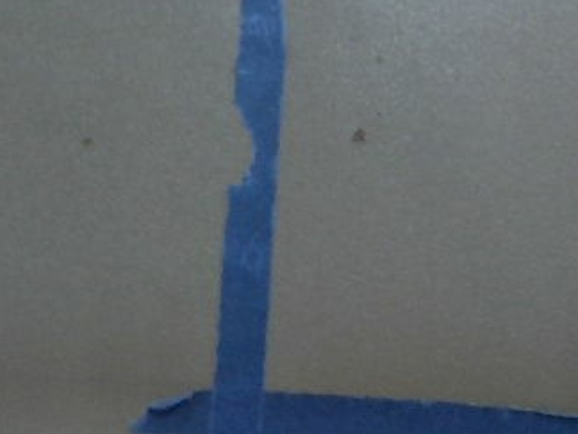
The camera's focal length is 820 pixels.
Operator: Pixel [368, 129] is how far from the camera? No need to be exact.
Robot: Looks like 7 inches.
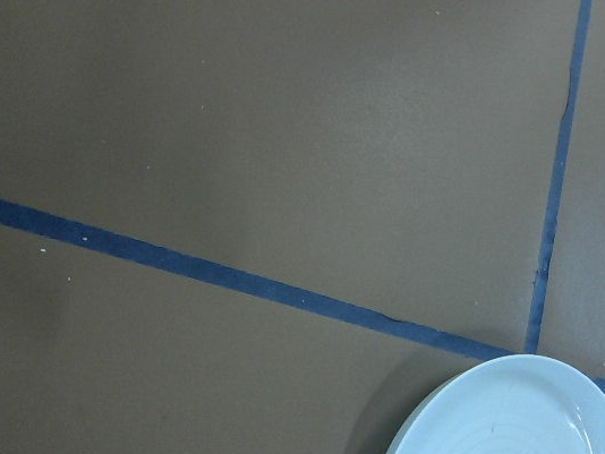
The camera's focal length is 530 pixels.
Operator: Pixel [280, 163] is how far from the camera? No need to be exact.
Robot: Looks like 10 inches.
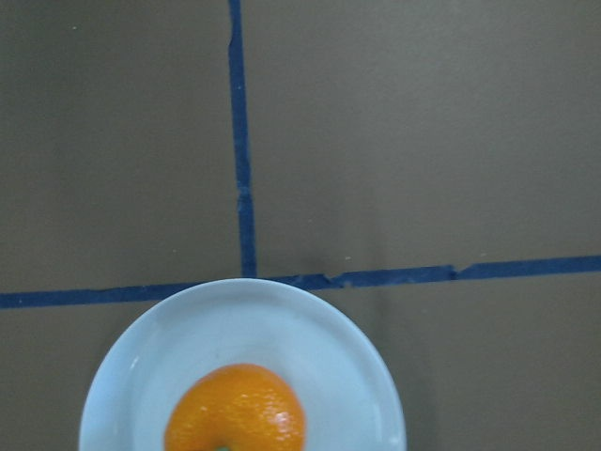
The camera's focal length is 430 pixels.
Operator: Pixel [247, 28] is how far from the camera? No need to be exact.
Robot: Looks like 12 inches.
